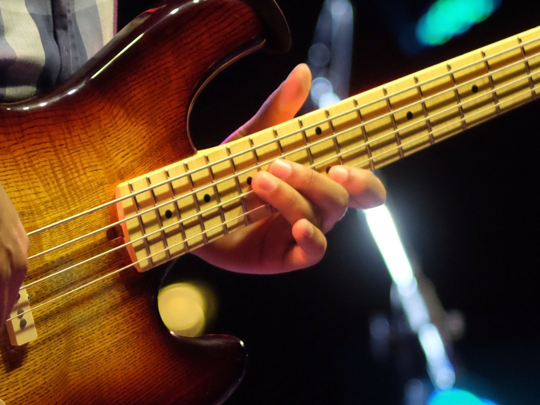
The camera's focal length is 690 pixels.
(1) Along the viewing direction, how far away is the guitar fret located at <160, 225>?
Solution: approx. 49.9 centimeters
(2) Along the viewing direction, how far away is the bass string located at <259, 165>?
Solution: approx. 52.8 centimeters
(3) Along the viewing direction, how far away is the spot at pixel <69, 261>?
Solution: approx. 47.2 centimeters
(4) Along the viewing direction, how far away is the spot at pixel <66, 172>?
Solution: approx. 47.4 centimeters
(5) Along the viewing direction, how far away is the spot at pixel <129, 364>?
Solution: approx. 49.7 centimeters
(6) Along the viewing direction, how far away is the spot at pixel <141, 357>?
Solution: approx. 50.3 centimeters
